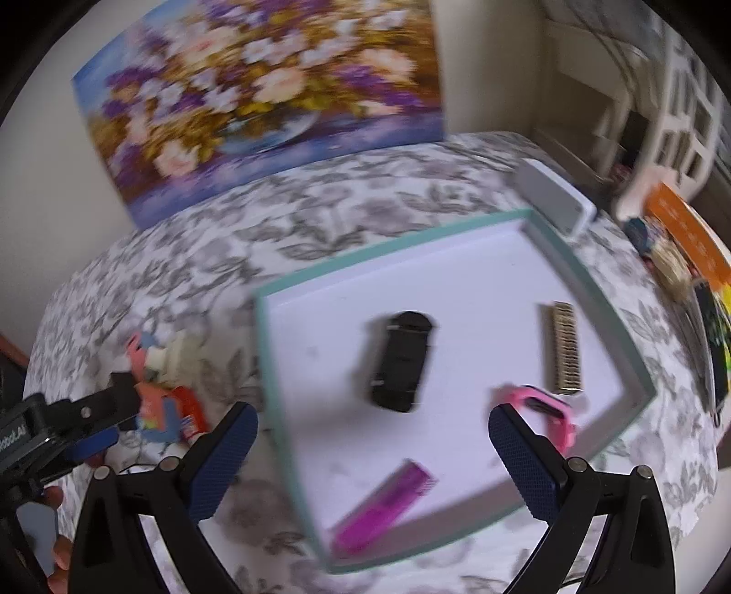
I need the width of the black car seen at [402, 361]. Reply in plain English. The black car seen at [402, 361]: about 3.2 cm.
Length of the straight line joining the black car seen at [402, 361] and the teal tray seen at [589, 292]? Reply in plain English. Around 19.6 cm.
